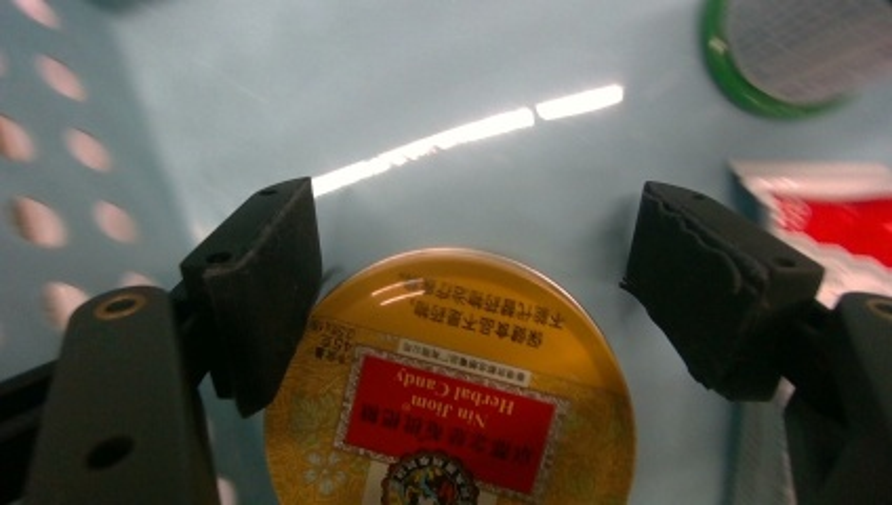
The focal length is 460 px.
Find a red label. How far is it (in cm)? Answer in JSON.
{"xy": [428, 411], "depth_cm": 8.0}
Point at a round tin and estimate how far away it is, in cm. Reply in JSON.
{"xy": [453, 384], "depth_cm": 7.9}
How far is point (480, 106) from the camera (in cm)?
10.3
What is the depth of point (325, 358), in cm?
8.4
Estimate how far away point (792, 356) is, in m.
0.062
